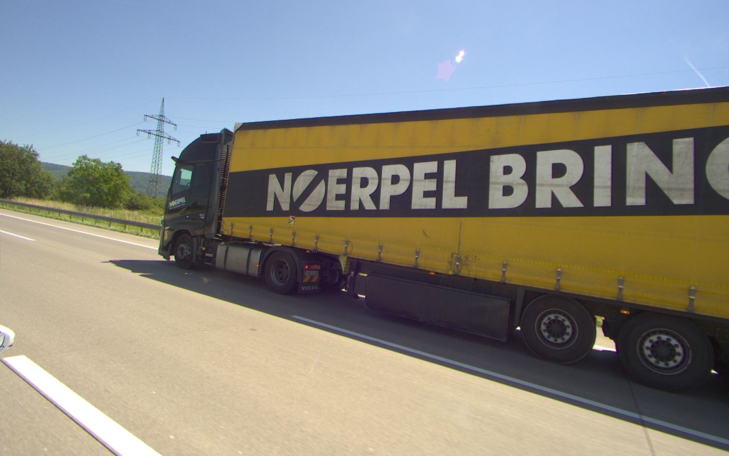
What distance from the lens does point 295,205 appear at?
8.51 m

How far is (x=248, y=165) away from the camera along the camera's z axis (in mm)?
10058

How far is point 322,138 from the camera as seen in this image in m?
8.31

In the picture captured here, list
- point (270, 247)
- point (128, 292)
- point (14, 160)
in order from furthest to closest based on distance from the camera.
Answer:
1. point (14, 160)
2. point (270, 247)
3. point (128, 292)

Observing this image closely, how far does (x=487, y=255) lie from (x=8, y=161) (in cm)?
7699

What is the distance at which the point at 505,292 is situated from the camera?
21.6ft

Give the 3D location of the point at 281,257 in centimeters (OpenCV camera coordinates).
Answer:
(-199, 44, 874)

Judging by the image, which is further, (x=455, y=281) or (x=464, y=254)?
(x=455, y=281)

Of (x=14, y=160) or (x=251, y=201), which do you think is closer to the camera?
(x=251, y=201)

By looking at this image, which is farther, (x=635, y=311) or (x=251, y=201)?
(x=251, y=201)

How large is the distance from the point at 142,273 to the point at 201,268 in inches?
56.5

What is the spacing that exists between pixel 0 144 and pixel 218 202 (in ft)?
242

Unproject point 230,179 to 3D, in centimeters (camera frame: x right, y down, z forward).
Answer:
(-357, -148, 986)

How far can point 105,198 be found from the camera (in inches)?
2224

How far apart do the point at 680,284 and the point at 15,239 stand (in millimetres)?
18081

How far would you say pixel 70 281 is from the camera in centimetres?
712

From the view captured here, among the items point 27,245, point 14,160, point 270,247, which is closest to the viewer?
point 270,247

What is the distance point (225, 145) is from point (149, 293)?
4.74 meters

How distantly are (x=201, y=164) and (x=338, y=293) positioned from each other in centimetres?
567

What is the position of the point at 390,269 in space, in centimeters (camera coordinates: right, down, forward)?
(51, 62, 773)

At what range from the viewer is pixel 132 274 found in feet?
28.9

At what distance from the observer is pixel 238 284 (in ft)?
30.8

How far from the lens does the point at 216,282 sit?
915cm
